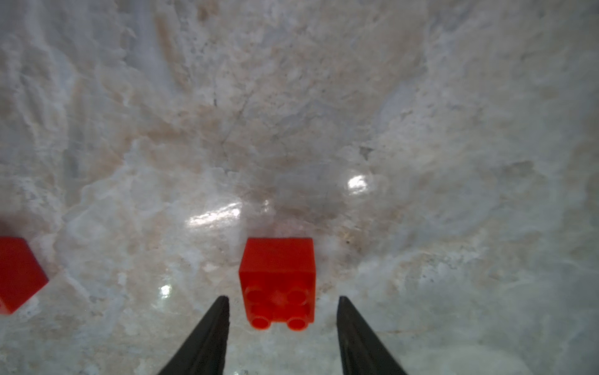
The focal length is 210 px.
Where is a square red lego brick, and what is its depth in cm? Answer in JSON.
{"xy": [277, 268], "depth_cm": 8.7}
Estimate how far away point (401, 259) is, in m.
0.103
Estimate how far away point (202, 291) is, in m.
0.121
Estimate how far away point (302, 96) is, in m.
0.073
